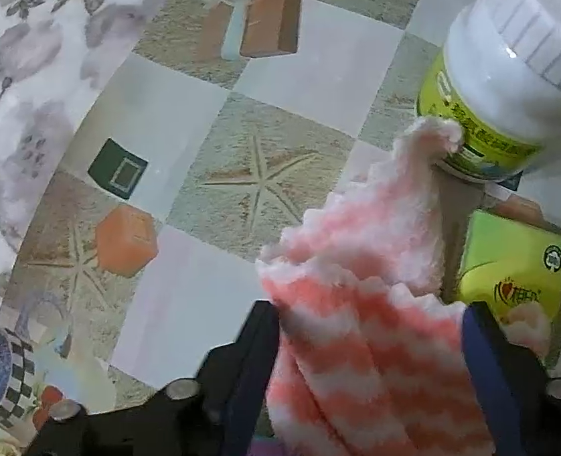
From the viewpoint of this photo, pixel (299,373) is 13.2 centimeters away.
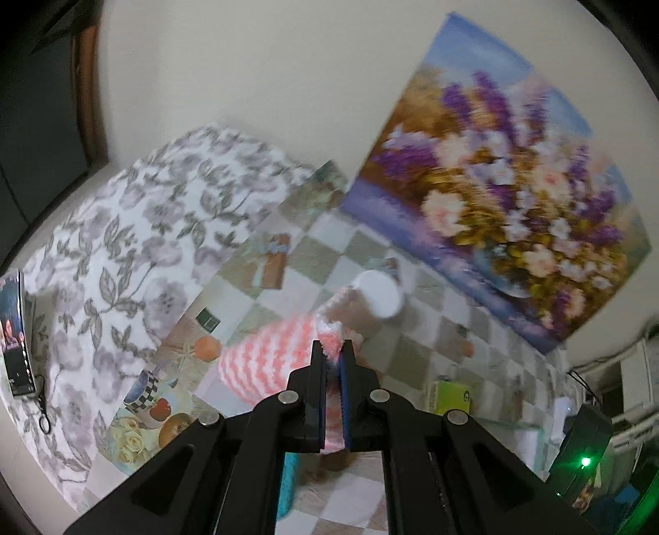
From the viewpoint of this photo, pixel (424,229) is 39.1 centimeters away.
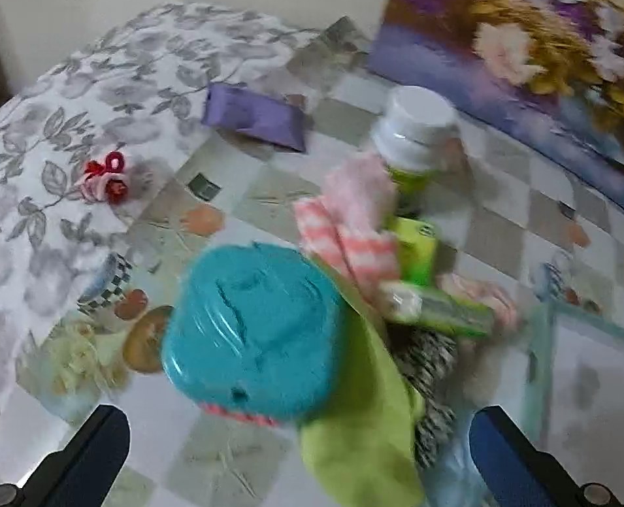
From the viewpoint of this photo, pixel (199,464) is 21.7 centimeters away.
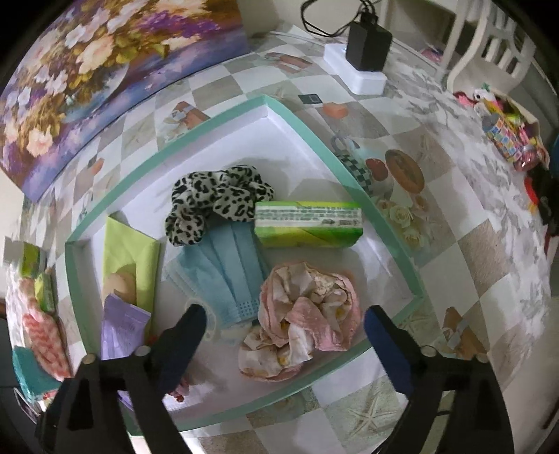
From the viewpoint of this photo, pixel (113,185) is 20.4 centimeters away.
